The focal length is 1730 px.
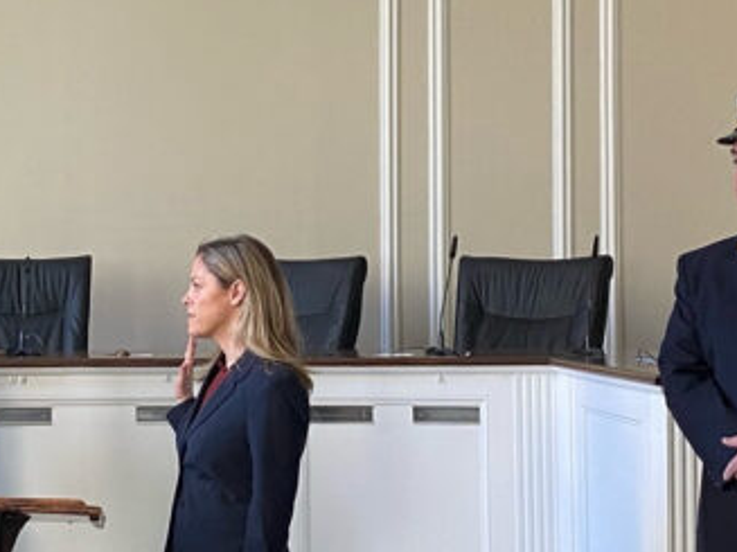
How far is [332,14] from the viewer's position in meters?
7.26

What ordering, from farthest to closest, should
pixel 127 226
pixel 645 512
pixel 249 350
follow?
pixel 127 226
pixel 645 512
pixel 249 350

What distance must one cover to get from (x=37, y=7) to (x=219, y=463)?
4241mm

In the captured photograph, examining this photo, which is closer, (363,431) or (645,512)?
(645,512)

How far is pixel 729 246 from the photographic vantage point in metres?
3.52

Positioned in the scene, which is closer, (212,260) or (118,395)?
(212,260)

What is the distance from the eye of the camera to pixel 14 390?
4708 millimetres

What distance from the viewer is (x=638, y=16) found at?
7.42 m

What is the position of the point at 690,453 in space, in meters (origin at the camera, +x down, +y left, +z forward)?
(0.38, -0.68, 3.70)

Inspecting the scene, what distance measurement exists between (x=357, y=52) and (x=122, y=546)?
3.10 metres

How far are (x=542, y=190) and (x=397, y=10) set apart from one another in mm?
958

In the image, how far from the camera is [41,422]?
4716 millimetres

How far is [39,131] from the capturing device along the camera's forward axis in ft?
23.3

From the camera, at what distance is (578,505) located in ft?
15.0

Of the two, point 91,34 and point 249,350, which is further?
point 91,34

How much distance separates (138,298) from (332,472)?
2.55m

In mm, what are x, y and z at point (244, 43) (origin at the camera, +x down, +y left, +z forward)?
(-959, 518, 7230)

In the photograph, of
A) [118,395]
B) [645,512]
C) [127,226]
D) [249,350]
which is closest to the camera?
[249,350]

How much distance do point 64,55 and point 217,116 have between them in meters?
0.68

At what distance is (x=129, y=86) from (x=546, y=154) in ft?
5.77

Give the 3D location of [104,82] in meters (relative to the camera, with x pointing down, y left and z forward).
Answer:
(-0.80, 1.09, 7.15)

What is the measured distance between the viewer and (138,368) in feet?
15.6

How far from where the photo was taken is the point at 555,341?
20.6ft
